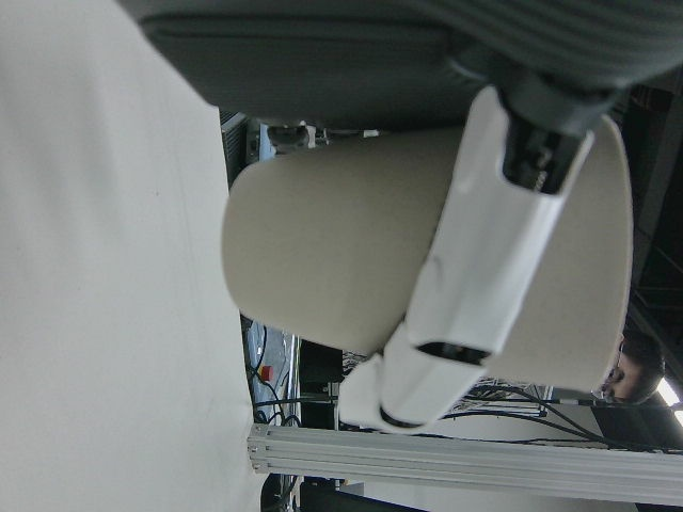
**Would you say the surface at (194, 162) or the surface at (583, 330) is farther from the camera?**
The surface at (194, 162) is the more distant one.

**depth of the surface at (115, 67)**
Somewhere near 32.9 centimeters.

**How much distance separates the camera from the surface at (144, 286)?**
About 38.1 centimeters from the camera.

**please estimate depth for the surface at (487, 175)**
8.1 centimeters or so.

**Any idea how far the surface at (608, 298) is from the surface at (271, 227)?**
It comes to 7.9 centimeters.

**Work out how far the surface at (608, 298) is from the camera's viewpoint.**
It's roughly 10.4 centimeters from the lens.

